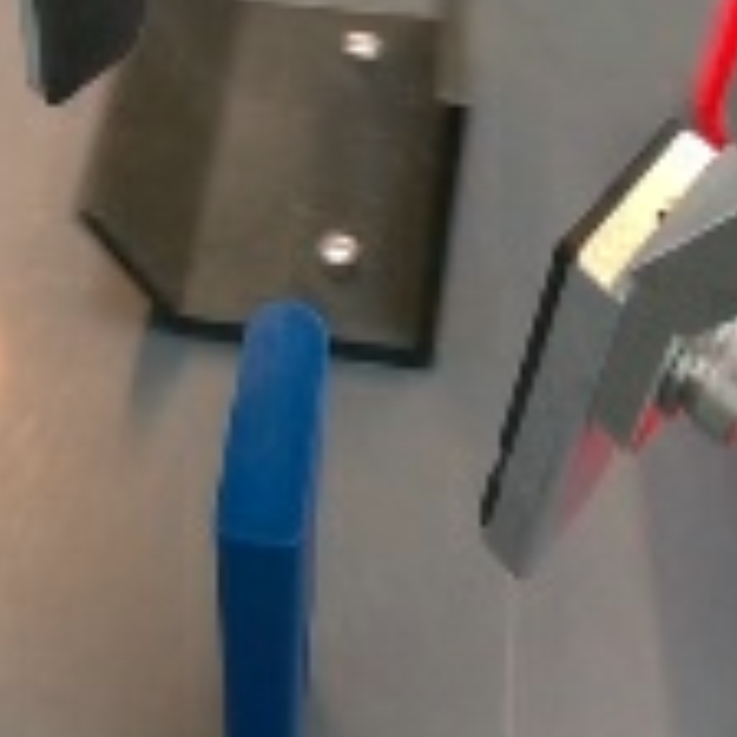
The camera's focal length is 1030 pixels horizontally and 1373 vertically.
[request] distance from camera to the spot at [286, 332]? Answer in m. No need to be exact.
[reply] 0.19
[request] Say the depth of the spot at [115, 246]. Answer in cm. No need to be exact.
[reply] 29
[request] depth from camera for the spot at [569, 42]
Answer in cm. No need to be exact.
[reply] 39
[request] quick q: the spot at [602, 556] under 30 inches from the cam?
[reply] Yes
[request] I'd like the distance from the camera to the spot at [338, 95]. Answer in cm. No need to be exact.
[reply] 36
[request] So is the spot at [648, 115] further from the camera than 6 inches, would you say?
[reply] Yes
